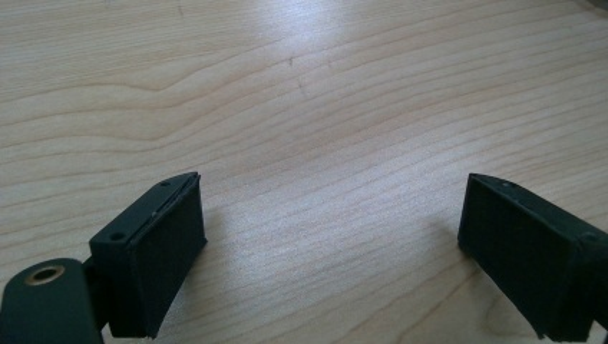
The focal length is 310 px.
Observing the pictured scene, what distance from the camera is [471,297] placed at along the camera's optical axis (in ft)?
0.306

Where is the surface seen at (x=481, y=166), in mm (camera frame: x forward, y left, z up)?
(114, -65, 2)

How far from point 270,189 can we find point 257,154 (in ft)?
0.051

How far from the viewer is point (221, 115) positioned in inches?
4.88

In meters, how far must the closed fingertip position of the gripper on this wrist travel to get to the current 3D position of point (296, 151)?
0.020

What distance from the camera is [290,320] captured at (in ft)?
0.297

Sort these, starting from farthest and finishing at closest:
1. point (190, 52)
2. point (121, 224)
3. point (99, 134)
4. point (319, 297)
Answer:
1. point (190, 52)
2. point (99, 134)
3. point (319, 297)
4. point (121, 224)

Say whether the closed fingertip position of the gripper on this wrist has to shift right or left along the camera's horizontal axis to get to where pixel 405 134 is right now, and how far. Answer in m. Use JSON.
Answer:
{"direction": "right", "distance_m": 0.029}

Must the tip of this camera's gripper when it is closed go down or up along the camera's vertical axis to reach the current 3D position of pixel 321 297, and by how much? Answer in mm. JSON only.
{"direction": "down", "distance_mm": 30}

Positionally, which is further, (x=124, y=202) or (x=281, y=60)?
(x=281, y=60)

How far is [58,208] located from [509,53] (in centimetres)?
19.3

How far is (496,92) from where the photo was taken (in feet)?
0.425

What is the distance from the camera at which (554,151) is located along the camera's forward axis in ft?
0.383

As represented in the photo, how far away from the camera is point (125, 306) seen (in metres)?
0.061

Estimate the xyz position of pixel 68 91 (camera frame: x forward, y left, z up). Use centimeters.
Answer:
(12.9, 9.9, 3.4)

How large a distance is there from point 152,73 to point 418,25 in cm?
12.4

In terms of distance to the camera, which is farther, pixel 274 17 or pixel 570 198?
pixel 274 17

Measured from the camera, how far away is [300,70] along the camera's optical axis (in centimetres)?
13.5

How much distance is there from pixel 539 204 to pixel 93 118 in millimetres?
149

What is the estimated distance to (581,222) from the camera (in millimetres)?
60

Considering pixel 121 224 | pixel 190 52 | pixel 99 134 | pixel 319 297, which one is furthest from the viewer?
pixel 190 52

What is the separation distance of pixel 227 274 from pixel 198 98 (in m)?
0.072

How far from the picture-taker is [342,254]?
9.9 centimetres

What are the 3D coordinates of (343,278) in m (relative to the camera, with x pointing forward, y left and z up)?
(0.096, -0.012, -0.033)

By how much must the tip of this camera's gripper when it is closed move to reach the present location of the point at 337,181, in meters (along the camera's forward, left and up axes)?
(-0.003, -0.002, 0.004)

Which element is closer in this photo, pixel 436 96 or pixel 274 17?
pixel 436 96

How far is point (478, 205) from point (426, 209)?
0.086 feet
